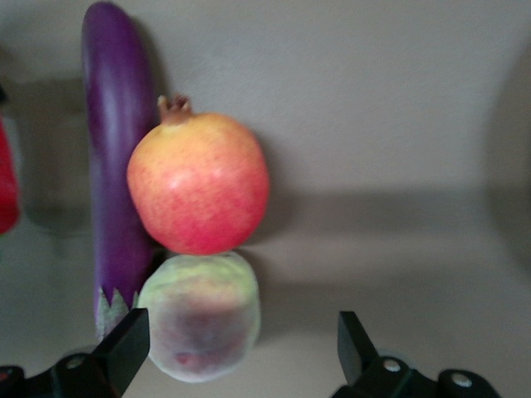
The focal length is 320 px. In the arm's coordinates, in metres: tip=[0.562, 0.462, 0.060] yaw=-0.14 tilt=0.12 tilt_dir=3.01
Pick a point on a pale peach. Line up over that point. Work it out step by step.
Pale peach: at (200, 327)
Spot straight below the gripper: (254, 295)
Offset right in the image ≈ -0.025 m
Offset up in the image ≈ -0.008 m
Image right, in the arm's axes = (cos(yaw), sin(yaw)) = (cos(-0.14), sin(-0.14)) = (0.990, -0.140)
Image up, in the arm's axes = (-sin(yaw), cos(yaw)) = (0.140, 0.990)
Move = offset right * image right + offset up * image up = -0.025 * (0.990, -0.140) + (-0.008) * (0.140, 0.990) = (-0.026, -0.004) m
Goal = tip + move = (0.562, 0.462) + (-0.026, -0.004) = (0.536, 0.458) m
Distance to move = sqrt((-0.026)^2 + (-0.004)^2) = 0.026 m
Lined up already (within 0.02 m)? 0.026 >= 0.02, so no
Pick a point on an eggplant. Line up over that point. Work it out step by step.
Eggplant: at (116, 167)
Spot straight below the gripper: (254, 295)
Offset right in the image ≈ -0.082 m
Offset up in the image ≈ 0.077 m
Image right, in the arm's axes = (cos(yaw), sin(yaw)) = (cos(-0.14), sin(-0.14)) = (0.990, -0.140)
Image up, in the arm's axes = (-sin(yaw), cos(yaw)) = (0.140, 0.990)
Move = offset right * image right + offset up * image up = -0.082 * (0.990, -0.140) + 0.077 * (0.140, 0.990) = (-0.070, 0.088) m
Goal = tip + move = (0.562, 0.462) + (-0.070, 0.088) = (0.492, 0.550) m
Distance to move = sqrt((-0.070)^2 + 0.088^2) = 0.112 m
Lined up already (within 0.02 m)? 0.112 >= 0.02, so no
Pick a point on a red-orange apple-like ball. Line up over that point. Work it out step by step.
Red-orange apple-like ball: at (200, 182)
Spot straight below the gripper: (254, 295)
Offset right in the image ≈ -0.019 m
Offset up in the image ≈ 0.070 m
Image right, in the arm's axes = (cos(yaw), sin(yaw)) = (cos(-0.14), sin(-0.14)) = (0.990, -0.140)
Image up, in the arm's axes = (-sin(yaw), cos(yaw)) = (0.140, 0.990)
Move = offset right * image right + offset up * image up = -0.019 * (0.990, -0.140) + 0.070 * (0.140, 0.990) = (-0.009, 0.072) m
Goal = tip + move = (0.562, 0.462) + (-0.009, 0.072) = (0.553, 0.534) m
Distance to move = sqrt((-0.009)^2 + 0.072^2) = 0.073 m
Lined up already (within 0.02 m)? 0.073 >= 0.02, so no
